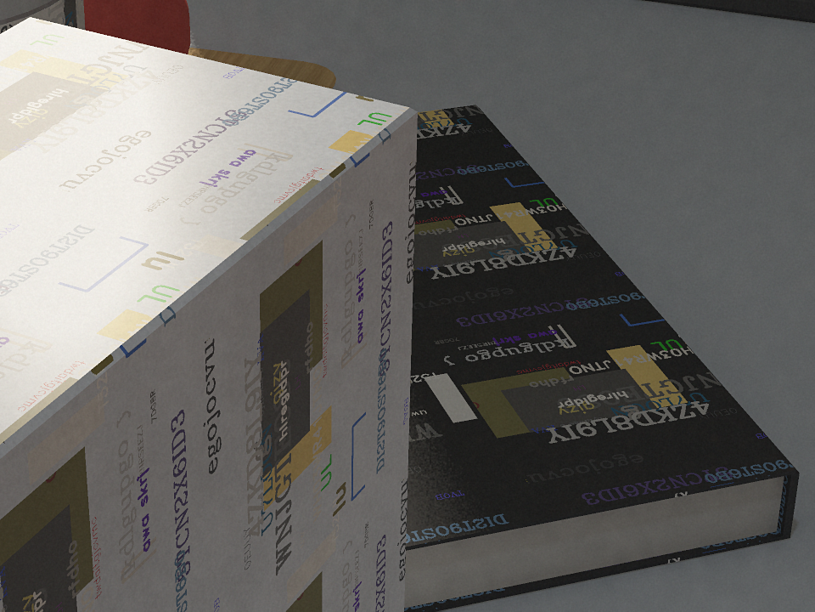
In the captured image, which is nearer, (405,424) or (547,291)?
(405,424)

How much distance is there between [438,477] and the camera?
454 mm

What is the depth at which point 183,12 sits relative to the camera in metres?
0.62

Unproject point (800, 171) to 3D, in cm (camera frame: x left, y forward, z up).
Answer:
(-11.8, 62.8, 4.1)

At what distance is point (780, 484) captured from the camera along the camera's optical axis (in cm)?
46.3

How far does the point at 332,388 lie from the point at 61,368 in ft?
0.21

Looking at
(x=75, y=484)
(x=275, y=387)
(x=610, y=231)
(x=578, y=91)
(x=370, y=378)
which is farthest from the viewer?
(x=578, y=91)

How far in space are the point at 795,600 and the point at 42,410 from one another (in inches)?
10.56

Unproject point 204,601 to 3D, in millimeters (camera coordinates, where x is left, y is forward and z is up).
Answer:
(26, 262, -37)

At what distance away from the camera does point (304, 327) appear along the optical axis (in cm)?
26.9

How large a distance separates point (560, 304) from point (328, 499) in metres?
0.24

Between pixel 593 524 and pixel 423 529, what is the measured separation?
39mm

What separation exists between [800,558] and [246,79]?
22.4 centimetres

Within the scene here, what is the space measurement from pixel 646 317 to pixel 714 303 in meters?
0.05

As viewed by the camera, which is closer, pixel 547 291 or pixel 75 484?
pixel 75 484

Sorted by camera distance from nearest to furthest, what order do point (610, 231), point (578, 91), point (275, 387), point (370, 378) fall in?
1. point (275, 387)
2. point (370, 378)
3. point (610, 231)
4. point (578, 91)

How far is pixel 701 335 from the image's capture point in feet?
1.79

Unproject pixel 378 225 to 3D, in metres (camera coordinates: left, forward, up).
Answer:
(0.004, 0.281, 0.011)

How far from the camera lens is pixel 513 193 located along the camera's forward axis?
57.0 cm

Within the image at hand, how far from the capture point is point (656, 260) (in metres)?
0.58

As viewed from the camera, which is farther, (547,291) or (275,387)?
(547,291)

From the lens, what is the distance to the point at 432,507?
0.45 meters

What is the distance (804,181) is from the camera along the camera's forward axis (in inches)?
24.51
